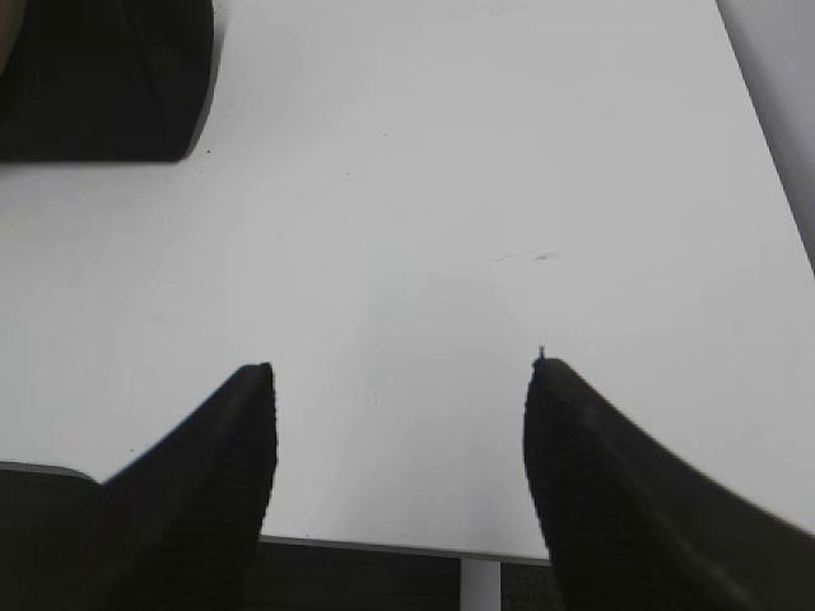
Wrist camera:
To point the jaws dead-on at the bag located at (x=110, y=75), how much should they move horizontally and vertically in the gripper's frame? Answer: Left: 16 cm and up: 3 cm.
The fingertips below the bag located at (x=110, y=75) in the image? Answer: Yes.
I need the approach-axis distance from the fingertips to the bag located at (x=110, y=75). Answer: Around 29 cm.
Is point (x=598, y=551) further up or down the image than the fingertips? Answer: Down.
